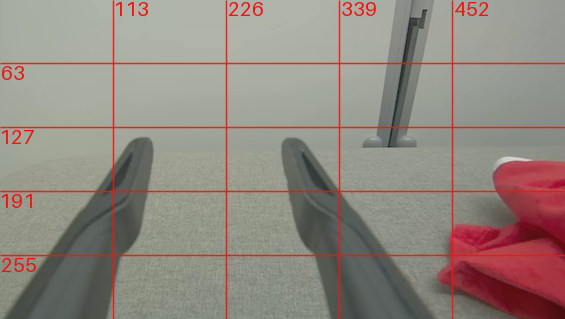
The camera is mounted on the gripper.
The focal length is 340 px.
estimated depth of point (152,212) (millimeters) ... 322
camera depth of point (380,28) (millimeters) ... 648
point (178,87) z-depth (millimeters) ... 668
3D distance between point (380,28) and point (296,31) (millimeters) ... 158
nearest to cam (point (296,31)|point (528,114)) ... point (296,31)
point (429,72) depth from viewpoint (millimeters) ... 700
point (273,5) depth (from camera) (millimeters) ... 607
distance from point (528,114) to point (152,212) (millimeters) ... 786
